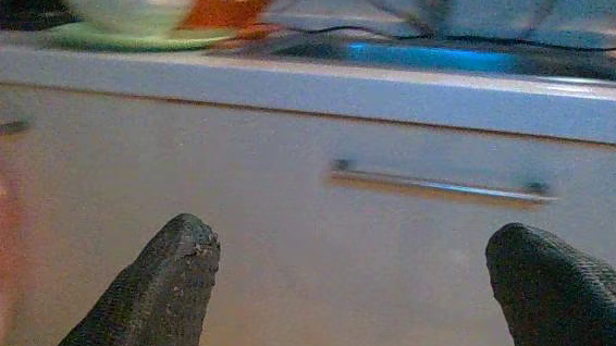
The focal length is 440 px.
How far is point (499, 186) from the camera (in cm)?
40.8
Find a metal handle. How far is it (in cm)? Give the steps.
Position in the image: (534, 194)
Edge pixels: (332, 169), (546, 194)
Apparent span = √((546 − 332)² + (194 − 169)²) = 215 px
Actual span ≈ 20.0 cm
Distance = focal length × actual span / apparent span = 440 × 20.0 / 215 = 40.9 cm
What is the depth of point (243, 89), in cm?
41.9
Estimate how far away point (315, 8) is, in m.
0.886
